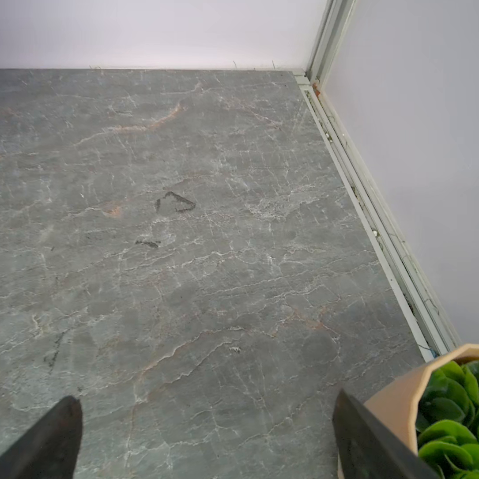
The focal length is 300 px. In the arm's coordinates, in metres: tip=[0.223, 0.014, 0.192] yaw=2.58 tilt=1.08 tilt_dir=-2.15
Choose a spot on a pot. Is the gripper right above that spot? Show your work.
Pot: at (394, 415)
Where the gripper would land: (194, 446)
Error right in the picture ≈ 0.109 m
Error up in the picture ≈ 0.009 m
Picture right, in the arm's axes = (cos(yaw), sin(yaw)) = (cos(2.58), sin(2.58)) = (-0.846, 0.533)
Picture up, in the arm's axes = (-sin(yaw), cos(yaw)) = (-0.533, -0.846)
Move = error right × picture right + error up × picture up = 0.109 × (-0.846, 0.533) + 0.009 × (-0.533, -0.846) = (-0.097, 0.050) m
Goal = tip + move = (0.223, 0.014) + (-0.097, 0.050) = (0.126, 0.064) m
Distance to move = √((-0.097)² + 0.050²) = 0.109 m
Lined up (within 0.02 m)? 0.109 ≥ 0.02, so no
